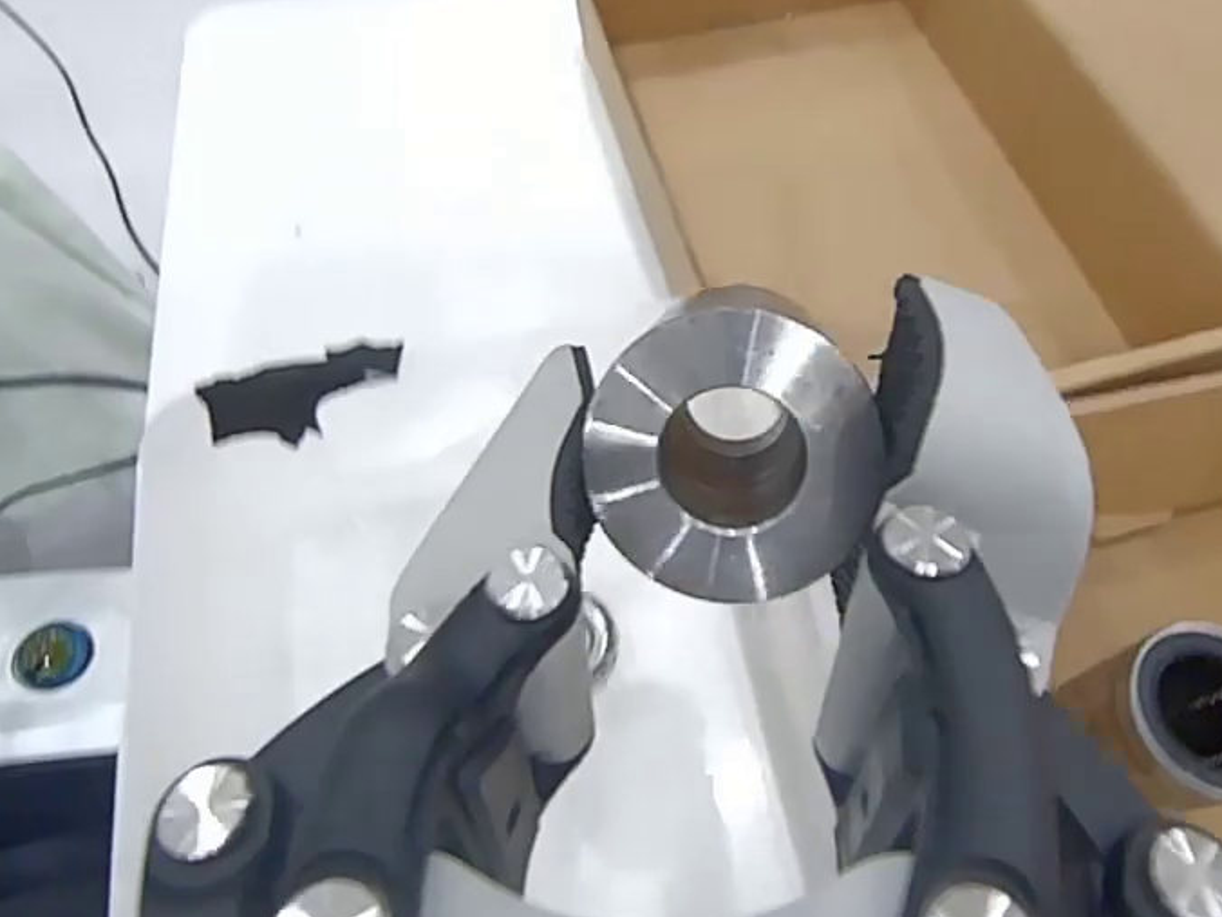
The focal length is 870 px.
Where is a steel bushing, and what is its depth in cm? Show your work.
Location: (723, 463)
Opposite edges: (628, 560), (836, 351)
Apparent size = sqrt((836 - 628)**2 + (560 - 351)**2) = 295 px
Real size ~ 3.7 cm
Depth = focal length * real size / apparent size = 870 * 3.7 / 295 = 10.9 cm
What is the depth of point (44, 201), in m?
0.613
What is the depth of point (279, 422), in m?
0.288
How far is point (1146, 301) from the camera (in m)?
0.387
